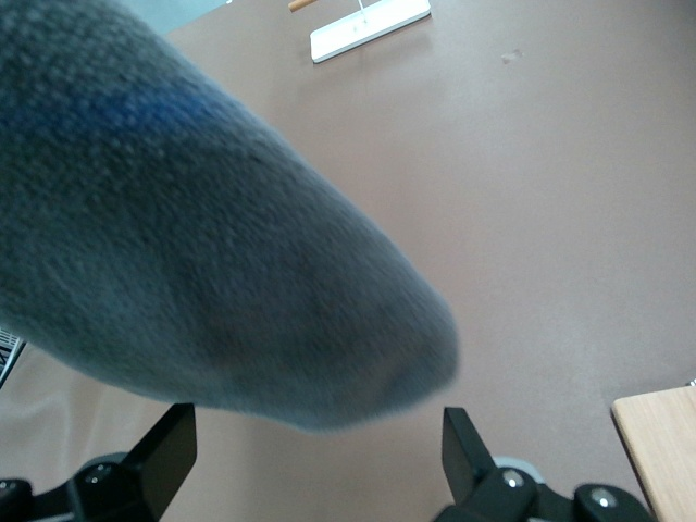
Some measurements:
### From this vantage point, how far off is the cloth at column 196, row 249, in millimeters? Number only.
114

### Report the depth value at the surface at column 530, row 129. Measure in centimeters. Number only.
53.4

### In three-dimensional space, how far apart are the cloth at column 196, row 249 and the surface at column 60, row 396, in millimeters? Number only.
655

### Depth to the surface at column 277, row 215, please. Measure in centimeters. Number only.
11.3

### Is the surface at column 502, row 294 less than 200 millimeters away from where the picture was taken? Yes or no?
No.

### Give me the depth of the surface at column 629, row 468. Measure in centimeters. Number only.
33.1

